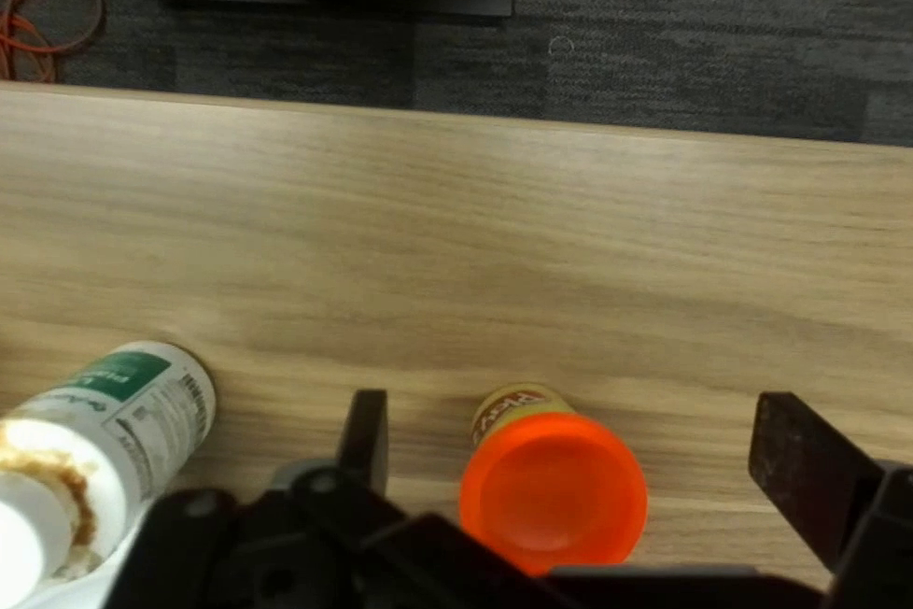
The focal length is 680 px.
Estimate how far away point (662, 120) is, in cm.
126.7
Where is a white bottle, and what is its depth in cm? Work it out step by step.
Position in the image: (56, 474)
Endpoints: (19, 406), (108, 554)
Apparent size = sqrt((108 - 19)^2 + (554 - 406)^2) = 173 px
True size: about 4.0 cm
Distance from the camera = focal length * true size / apparent size = 680 * 4.0 / 173 = 15.7 cm
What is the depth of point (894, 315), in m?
0.233
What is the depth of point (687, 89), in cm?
125.6
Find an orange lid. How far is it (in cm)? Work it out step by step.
Position in the image: (554, 490)
Endpoints: (459, 505), (643, 478)
Apparent size = sqrt((643 - 459)^2 + (505 - 478)^2) = 186 px
True size: about 5.0 cm
Distance from the camera = focal length * true size / apparent size = 680 * 5.0 / 186 = 18.3 cm
